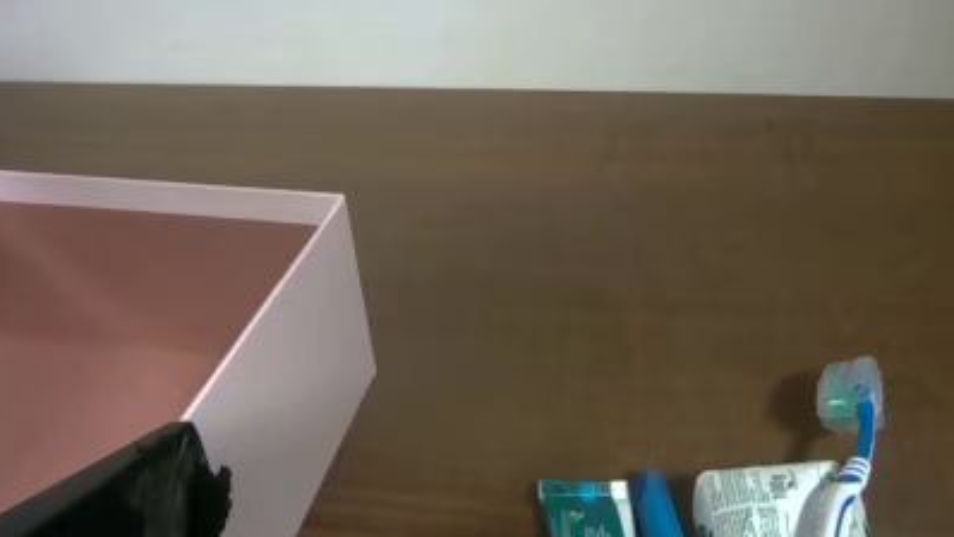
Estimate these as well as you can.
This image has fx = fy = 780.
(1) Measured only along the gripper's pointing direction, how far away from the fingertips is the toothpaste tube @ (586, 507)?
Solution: 131mm
